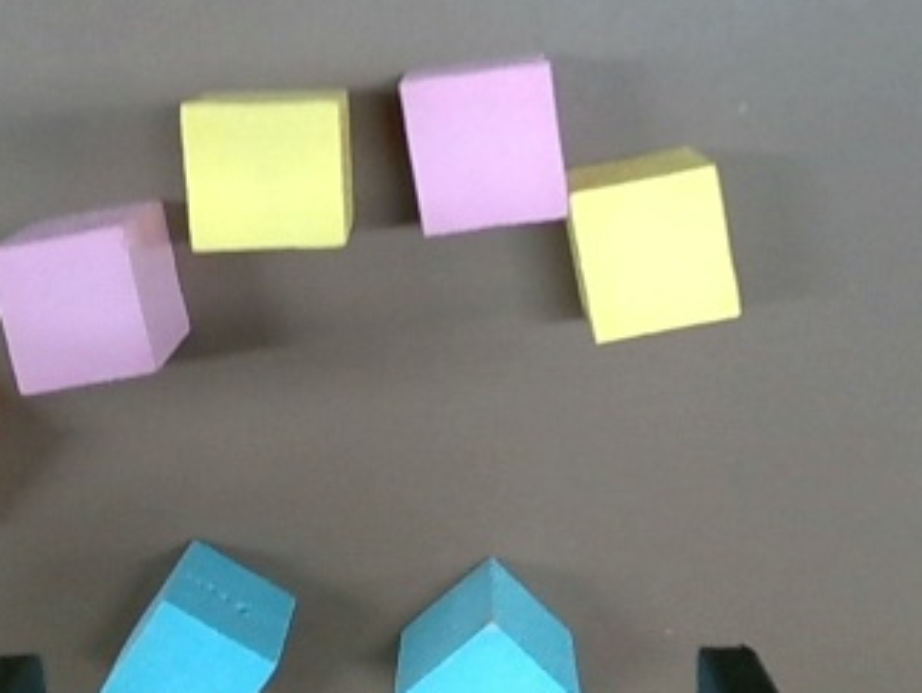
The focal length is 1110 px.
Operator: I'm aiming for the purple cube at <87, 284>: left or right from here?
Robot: The answer is left.
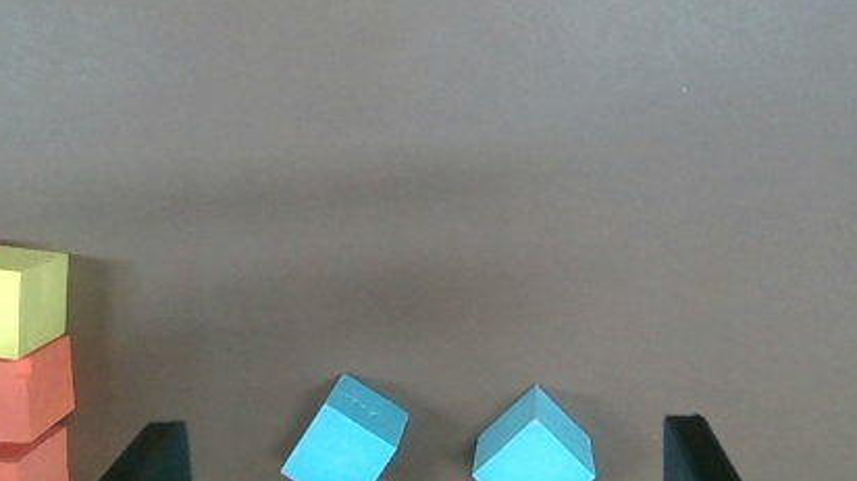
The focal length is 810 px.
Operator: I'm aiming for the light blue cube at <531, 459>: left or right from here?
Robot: The answer is right.
